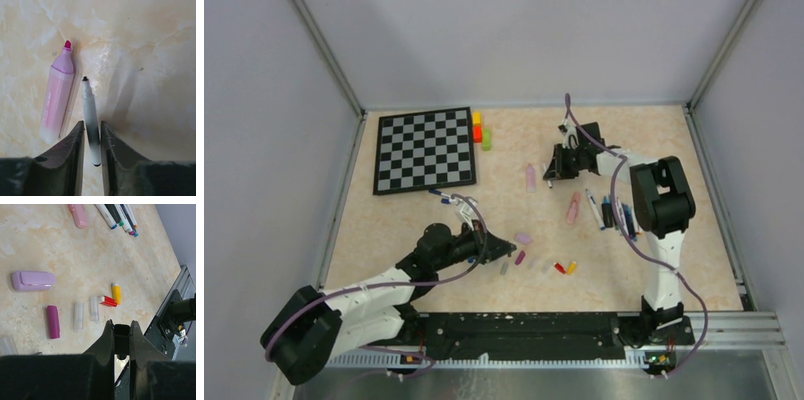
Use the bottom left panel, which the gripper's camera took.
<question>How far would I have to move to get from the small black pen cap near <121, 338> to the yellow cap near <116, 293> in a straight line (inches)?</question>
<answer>Straight line: 8.4 inches.</answer>
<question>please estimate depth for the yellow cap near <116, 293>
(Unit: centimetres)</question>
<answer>33.0 centimetres, roughly.</answer>
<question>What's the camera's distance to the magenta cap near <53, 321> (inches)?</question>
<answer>Looks like 8.6 inches.</answer>
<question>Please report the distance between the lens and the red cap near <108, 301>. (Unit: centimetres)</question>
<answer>30.5 centimetres.</answer>
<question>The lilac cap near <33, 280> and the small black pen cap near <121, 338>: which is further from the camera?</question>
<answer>The lilac cap is more distant.</answer>
